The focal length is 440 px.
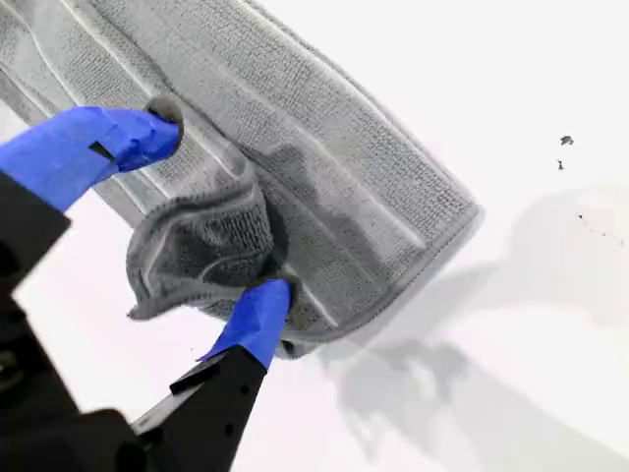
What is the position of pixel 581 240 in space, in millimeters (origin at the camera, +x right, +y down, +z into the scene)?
(96, 2, 163)

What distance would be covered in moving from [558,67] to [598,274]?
0.076 m

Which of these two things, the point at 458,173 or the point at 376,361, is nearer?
the point at 458,173

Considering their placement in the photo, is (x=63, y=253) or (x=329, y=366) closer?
(x=329, y=366)

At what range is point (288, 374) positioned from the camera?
24.3 cm

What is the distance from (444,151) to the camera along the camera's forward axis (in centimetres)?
17.1

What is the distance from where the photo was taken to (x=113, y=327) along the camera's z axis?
0.288m

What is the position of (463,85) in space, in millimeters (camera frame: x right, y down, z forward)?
(52, -54, 160)

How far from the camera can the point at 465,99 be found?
0.162 metres

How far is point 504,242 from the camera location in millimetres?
174

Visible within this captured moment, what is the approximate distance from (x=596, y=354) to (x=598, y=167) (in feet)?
0.245

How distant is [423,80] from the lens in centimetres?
16.5

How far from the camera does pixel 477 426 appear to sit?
20.7cm

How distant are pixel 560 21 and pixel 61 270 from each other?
29.9 cm

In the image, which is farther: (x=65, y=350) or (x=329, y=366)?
(x=65, y=350)

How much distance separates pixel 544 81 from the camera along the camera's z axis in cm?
15.1

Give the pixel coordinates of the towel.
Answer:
[344,167]
